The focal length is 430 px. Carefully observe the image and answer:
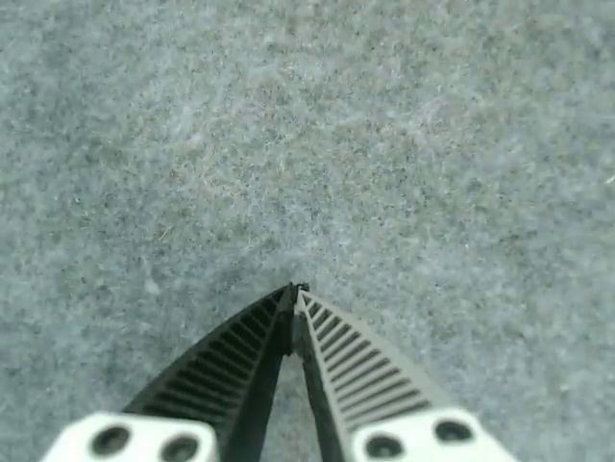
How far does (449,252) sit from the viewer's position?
126mm

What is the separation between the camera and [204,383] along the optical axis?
0.297 ft

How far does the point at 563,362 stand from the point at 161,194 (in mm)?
127

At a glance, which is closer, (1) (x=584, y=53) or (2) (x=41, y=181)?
(1) (x=584, y=53)

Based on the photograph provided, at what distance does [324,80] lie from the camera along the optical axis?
13.4 cm

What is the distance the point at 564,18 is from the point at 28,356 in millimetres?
196

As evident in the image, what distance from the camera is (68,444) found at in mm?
69

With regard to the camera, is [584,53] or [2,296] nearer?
[584,53]

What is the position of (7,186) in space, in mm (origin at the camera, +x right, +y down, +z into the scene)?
(-102, -15, 147)

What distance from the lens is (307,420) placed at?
0.13 meters

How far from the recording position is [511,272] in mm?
123

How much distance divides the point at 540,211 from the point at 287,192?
0.239 ft

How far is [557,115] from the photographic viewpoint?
12.4 cm

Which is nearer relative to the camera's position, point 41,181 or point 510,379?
point 510,379

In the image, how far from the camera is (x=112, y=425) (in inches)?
2.89

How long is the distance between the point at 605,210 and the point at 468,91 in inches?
1.98

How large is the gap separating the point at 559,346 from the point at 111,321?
133 mm

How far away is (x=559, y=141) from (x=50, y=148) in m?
0.16

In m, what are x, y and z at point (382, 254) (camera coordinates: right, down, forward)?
(0.022, 0.007, 0.128)

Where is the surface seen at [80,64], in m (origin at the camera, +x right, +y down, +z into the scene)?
(-0.076, -0.056, 0.146)

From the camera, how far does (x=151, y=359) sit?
0.14 m
